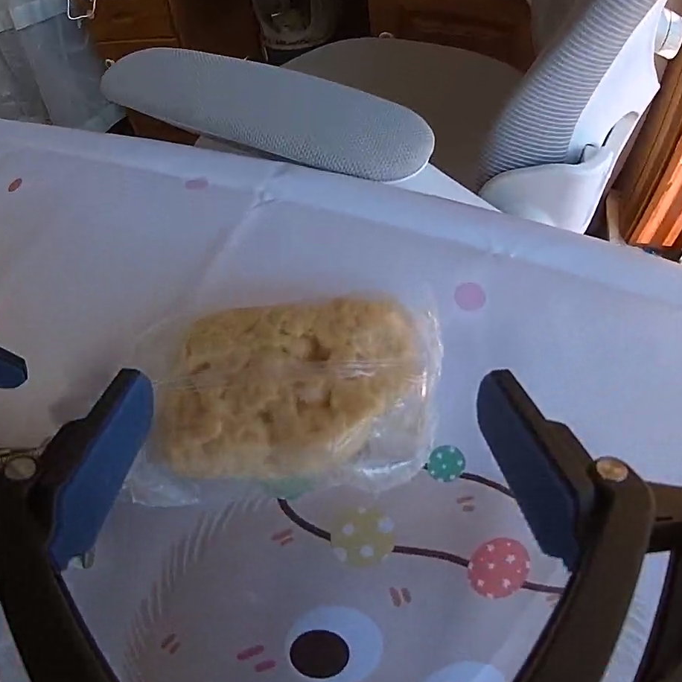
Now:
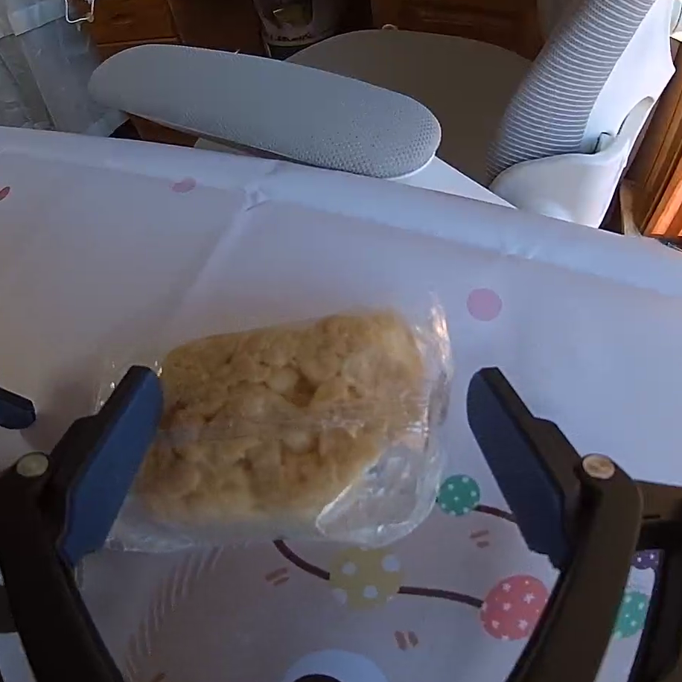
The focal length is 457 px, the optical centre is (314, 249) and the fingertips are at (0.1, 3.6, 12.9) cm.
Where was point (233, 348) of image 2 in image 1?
[256, 319]
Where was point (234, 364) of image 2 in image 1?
[257, 332]
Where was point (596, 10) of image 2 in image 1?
[586, 27]
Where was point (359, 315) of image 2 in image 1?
[365, 298]
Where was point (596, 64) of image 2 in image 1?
[582, 78]
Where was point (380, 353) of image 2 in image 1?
[383, 330]
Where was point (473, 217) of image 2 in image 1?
[463, 220]
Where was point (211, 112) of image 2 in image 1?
[220, 115]
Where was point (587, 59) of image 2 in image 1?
[574, 73]
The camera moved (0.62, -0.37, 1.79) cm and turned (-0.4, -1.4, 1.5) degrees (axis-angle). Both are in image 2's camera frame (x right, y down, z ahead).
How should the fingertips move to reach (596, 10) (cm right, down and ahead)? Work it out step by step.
In image 1: (586, 27)
Lens distortion: too large to triangulate
Depth ~ 16.7 cm
Right of the camera ~ 13.6 cm
Down from the camera ~ -11.5 cm
Offset = (right, down, depth) - fingertips = (13.6, -11.5, 16.7) - (0.1, 3.6, 12.9) = (13.5, -15.1, 3.8) cm
If I closed now, would that point be between the fingertips? no
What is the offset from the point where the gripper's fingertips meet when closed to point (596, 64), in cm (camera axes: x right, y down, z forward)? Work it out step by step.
In image 1: (582, 78)
Lens distortion: too large to triangulate
Depth ~ 20.0 cm
Right of the camera ~ 15.4 cm
Down from the camera ~ -10.1 cm
Offset = (right, down, depth) - fingertips = (15.4, -10.1, 20.0) - (0.1, 3.6, 12.9) = (15.3, -13.7, 7.1) cm
If I closed now, would that point be between the fingertips? no
